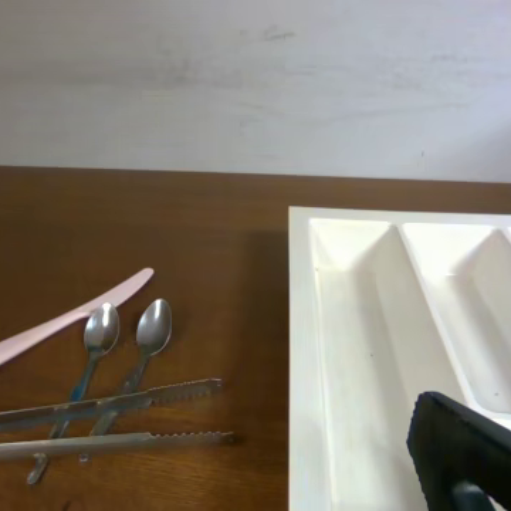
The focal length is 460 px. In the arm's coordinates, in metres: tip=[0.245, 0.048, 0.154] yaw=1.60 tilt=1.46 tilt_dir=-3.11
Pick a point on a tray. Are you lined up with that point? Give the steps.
Tray: pixel (429, 311)
Spot straight below the gripper: below the picture
Error right in the picture: about 0.150 m
Error up in the picture: about 0.176 m
Picture right, in the arm's axes = (cos(yaw), sin(yaw)) = (cos(1.60), sin(1.60)) = (-0.029, 1.000)
Picture up, in the arm's axes = (-sin(yaw), cos(yaw)) = (-1.000, -0.029)
Move = error right * picture right + error up * picture up = 0.150 * (-0.029, 1.000) + 0.176 * (-1.000, -0.029) = (-0.180, 0.145) m
Goal = tip + move = (0.245, 0.048) + (-0.180, 0.145) = (0.065, 0.193) m
Length of the move = sqrt((-0.180)^2 + 0.145^2) = 0.231 m
Lined up (within 0.02 m)? 0.231 >= 0.02, so no
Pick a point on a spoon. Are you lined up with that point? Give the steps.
Spoon: pixel (155, 325)
Spot straight below the gripper: below the picture
Error right in the picture: about -0.037 m
Error up in the picture: about 0.206 m
Picture right, in the arm's axes = (cos(yaw), sin(yaw)) = (cos(1.60), sin(1.60)) = (-0.029, 1.000)
Picture up, in the arm's axes = (-sin(yaw), cos(yaw)) = (-1.000, -0.029)
Move = error right * picture right + error up * picture up = -0.037 * (-0.029, 1.000) + 0.206 * (-1.000, -0.029) = (-0.205, -0.043) m
Goal = tip + move = (0.245, 0.048) + (-0.205, -0.043) = (0.040, 0.005) m
Length of the move = sqrt((-0.205)^2 + (-0.043)^2) = 0.209 m
Lined up (within 0.02 m)? 0.209 >= 0.02, so no
